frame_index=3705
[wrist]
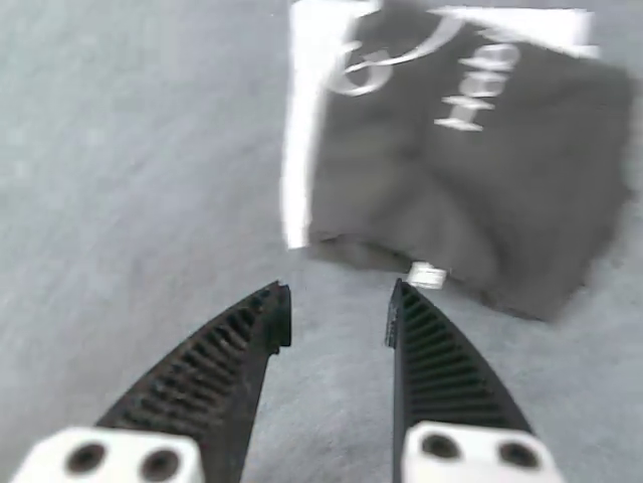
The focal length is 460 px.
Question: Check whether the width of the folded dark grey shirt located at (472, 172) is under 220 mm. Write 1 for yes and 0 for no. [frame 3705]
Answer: 1

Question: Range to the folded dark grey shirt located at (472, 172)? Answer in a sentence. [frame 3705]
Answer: Measured from the camera, the folded dark grey shirt located at (472, 172) is 256 mm away.

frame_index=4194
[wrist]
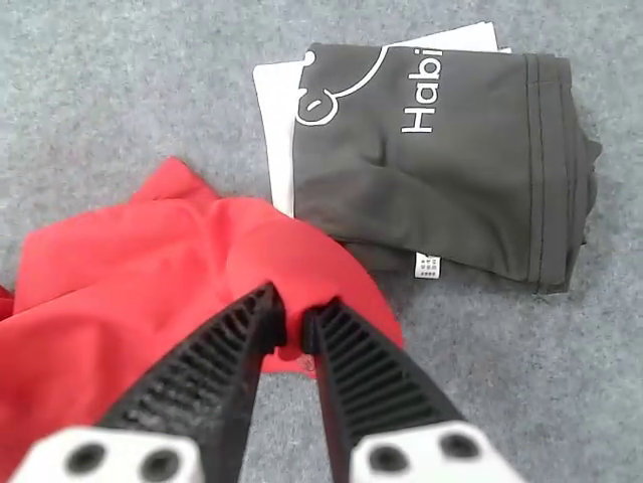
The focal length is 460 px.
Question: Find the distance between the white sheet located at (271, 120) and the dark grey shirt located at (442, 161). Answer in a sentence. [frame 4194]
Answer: From the white sheet located at (271, 120) to the dark grey shirt located at (442, 161) it is 115 mm.

